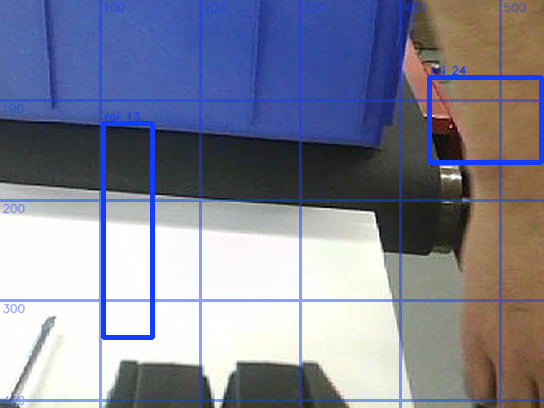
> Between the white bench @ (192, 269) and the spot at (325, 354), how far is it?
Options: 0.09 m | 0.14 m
0.14 m
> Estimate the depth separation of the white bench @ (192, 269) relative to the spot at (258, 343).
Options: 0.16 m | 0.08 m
0.08 m
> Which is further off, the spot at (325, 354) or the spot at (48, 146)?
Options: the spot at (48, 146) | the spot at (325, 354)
the spot at (48, 146)
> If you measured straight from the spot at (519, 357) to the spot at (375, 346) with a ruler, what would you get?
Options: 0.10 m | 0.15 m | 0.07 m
0.15 m
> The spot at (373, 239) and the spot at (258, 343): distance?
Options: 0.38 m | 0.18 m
0.18 m
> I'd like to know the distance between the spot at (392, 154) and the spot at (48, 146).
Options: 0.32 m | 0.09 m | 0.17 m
0.32 m
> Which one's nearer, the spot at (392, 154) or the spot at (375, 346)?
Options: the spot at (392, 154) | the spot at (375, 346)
the spot at (375, 346)
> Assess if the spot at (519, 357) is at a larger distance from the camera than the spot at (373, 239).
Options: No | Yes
No
